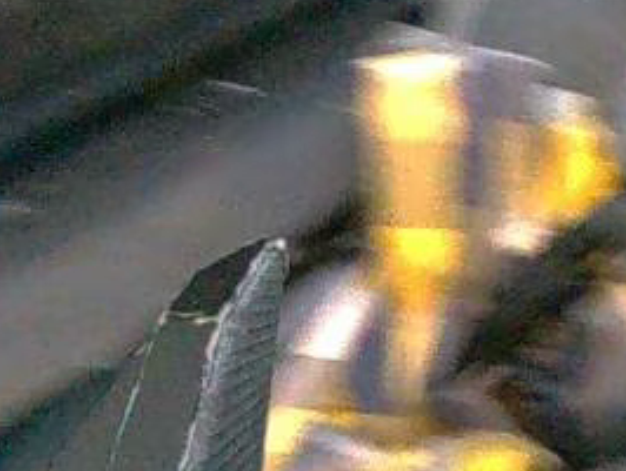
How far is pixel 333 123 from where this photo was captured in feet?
1.30

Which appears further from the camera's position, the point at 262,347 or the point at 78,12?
the point at 78,12

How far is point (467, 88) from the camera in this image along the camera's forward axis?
35.2cm

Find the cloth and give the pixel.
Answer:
(427,154)

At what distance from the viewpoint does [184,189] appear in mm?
366

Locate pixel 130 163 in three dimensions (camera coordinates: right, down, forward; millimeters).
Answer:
(-65, -26, 349)

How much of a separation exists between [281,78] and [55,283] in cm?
11.4

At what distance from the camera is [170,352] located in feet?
0.29

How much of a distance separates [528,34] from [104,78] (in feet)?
0.60

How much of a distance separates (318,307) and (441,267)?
0.07 m

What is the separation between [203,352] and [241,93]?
291mm

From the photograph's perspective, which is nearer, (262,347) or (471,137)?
(262,347)

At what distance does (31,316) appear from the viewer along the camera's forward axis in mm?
346

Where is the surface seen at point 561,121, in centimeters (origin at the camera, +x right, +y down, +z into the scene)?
(9.1, -4.2, 34.4)

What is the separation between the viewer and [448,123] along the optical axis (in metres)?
0.35

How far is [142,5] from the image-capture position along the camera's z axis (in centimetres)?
35.9

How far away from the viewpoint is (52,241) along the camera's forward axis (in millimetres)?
339
